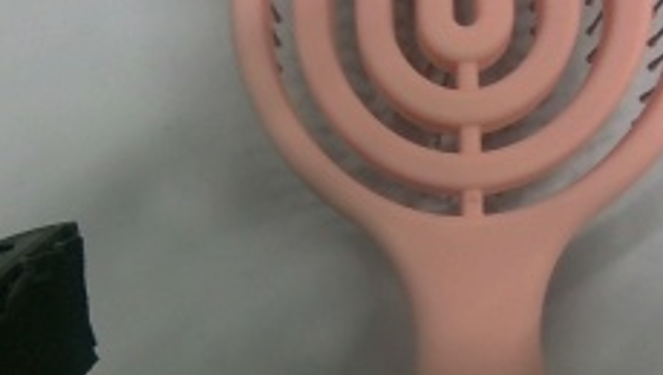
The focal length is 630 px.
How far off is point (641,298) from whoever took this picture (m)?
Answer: 0.116 metres
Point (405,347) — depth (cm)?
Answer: 12.2 centimetres
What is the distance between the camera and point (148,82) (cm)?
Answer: 14.0 centimetres
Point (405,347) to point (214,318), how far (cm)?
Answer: 4.0 centimetres
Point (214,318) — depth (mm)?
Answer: 130 millimetres
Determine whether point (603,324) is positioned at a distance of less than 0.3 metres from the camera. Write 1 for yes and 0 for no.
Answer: 1
